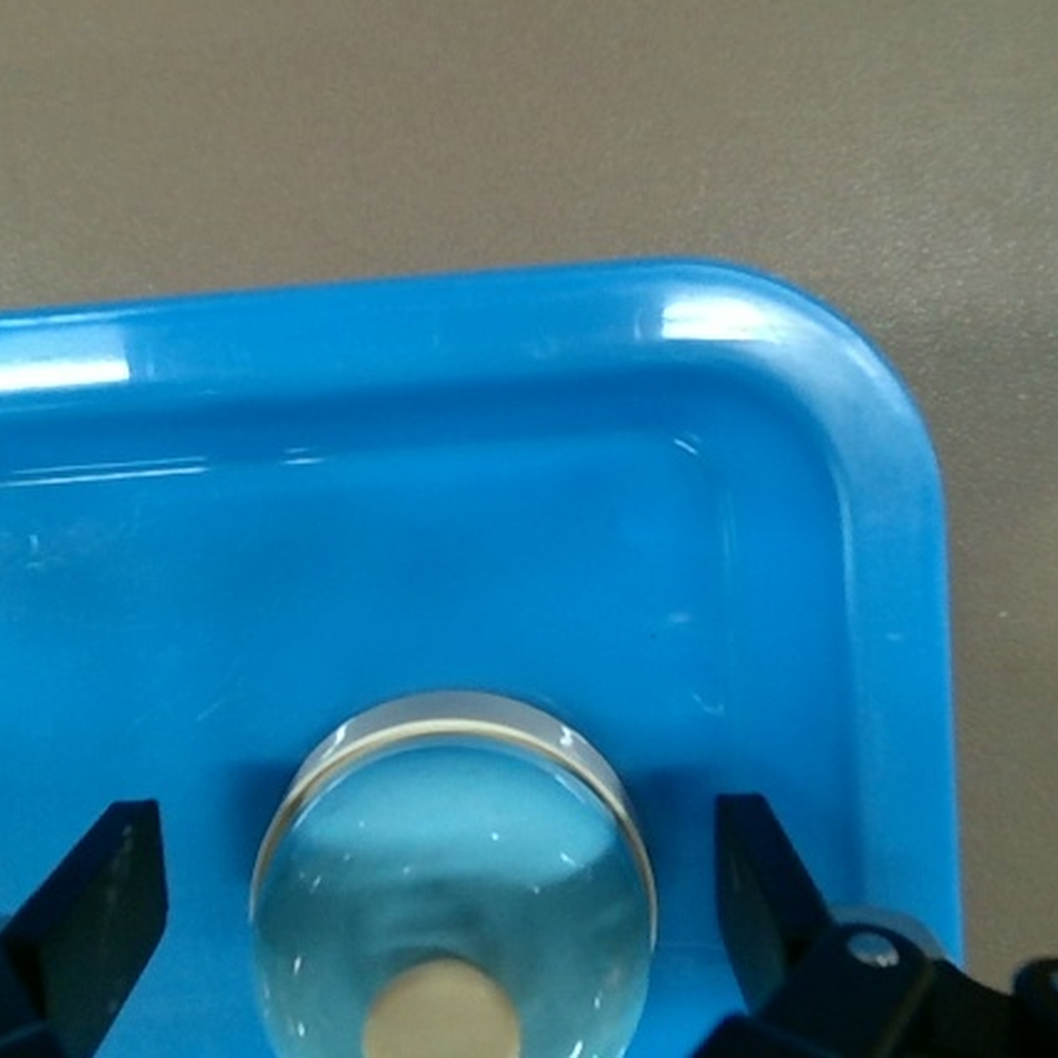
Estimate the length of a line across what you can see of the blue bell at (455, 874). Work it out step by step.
Physical size ~ 5.9 cm
Edges: (253, 874), (652, 874)
Apparent size = 652 - 253 = 399 px
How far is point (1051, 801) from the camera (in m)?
0.162
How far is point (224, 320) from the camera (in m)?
0.125
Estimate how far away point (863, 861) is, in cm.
13.2
